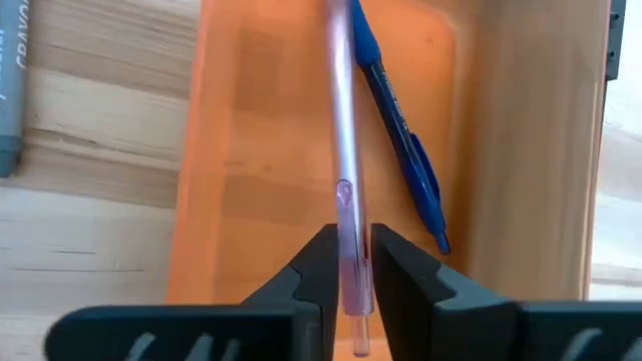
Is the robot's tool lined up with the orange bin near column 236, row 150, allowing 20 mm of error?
Nope.
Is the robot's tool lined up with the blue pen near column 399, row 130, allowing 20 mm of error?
Nope.
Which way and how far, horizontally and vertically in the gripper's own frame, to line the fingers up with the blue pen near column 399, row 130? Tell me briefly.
Go 0.9 in to the right and 1.0 in up.
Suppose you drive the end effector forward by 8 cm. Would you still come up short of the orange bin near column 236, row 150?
Nope.
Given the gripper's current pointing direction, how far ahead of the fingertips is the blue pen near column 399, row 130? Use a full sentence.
Measured along the approach axis, the fingertips are short of the blue pen near column 399, row 130 by 2.0 in.
